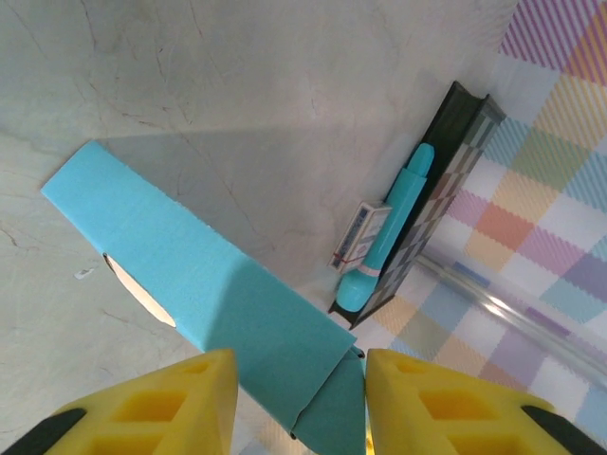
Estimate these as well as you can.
Tell me the distance from the viewpoint to the point at (x=226, y=88). I need it in m.
=> I'd estimate 0.185 m.
Tell me the distance from the viewpoint to the point at (x=119, y=343). I need it in m.
=> I'd estimate 0.231 m.
Tell me the distance from the viewpoint to the point at (x=257, y=315). I need it in m.
=> I'd estimate 0.109 m.
Tell me the distance from the viewpoint to the point at (x=173, y=41). I need it in m.
=> I'd estimate 0.151 m.
